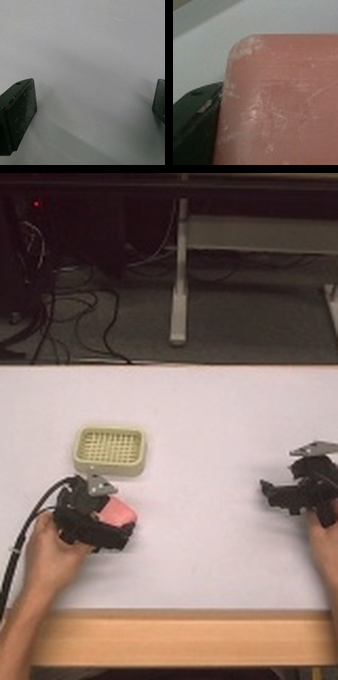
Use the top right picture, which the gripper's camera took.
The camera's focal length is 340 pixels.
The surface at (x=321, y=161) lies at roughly 2.7 inches from the camera.
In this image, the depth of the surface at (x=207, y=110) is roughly 3.2 inches.
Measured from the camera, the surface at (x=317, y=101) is 2.8 inches away.
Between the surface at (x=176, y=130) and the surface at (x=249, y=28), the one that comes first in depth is the surface at (x=176, y=130).
